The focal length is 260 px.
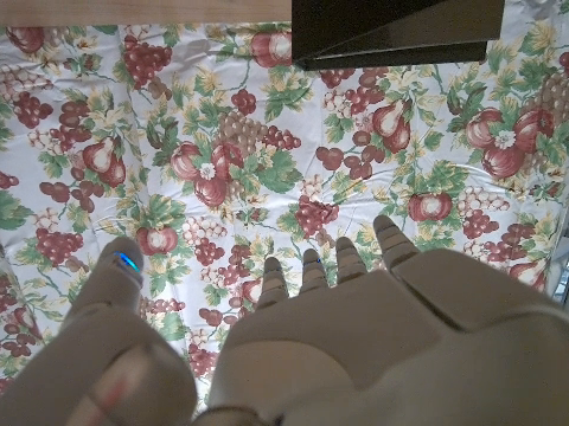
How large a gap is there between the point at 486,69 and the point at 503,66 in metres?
0.024

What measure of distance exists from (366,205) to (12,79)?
2.334 ft

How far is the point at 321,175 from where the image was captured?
54.4 centimetres

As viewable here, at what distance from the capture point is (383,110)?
0.532 metres

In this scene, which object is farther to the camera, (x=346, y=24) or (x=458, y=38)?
(x=458, y=38)

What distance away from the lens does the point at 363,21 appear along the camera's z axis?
0.187 m

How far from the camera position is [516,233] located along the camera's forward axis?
561 millimetres

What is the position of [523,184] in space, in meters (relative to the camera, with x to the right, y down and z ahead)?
(0.462, -0.051, 0.543)

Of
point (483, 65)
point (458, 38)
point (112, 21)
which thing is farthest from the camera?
point (483, 65)

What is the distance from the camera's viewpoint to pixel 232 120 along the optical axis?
1.674 feet

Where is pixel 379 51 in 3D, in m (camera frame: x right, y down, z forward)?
(0.087, -0.137, 0.253)

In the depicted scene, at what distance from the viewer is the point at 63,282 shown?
576 mm

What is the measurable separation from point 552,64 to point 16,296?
117.0 cm

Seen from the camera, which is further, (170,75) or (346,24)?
(170,75)

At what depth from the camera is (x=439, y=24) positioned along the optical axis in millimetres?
243

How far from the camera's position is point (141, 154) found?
50.1cm

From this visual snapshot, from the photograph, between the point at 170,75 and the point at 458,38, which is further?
the point at 170,75

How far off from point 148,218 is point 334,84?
1.437 ft

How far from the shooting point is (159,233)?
1.730ft

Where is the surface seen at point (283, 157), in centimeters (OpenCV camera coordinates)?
(-0.3, -10.0, 53.0)

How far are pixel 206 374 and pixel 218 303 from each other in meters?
0.184

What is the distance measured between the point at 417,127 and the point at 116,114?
1.966 ft

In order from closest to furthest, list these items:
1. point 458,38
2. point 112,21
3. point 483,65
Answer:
1. point 458,38
2. point 112,21
3. point 483,65
